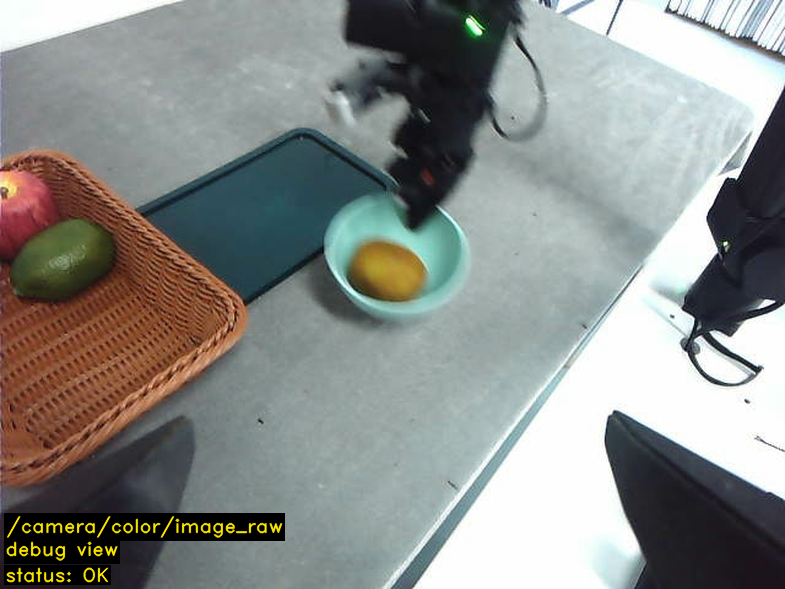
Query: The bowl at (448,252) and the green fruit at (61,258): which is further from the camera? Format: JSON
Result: {"answer": "bowl"}
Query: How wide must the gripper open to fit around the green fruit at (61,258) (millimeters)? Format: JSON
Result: {"answer_mm": 54}
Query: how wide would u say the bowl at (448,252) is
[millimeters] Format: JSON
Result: {"answer_mm": 127}
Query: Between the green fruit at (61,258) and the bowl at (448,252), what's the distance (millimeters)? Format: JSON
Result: {"answer_mm": 325}
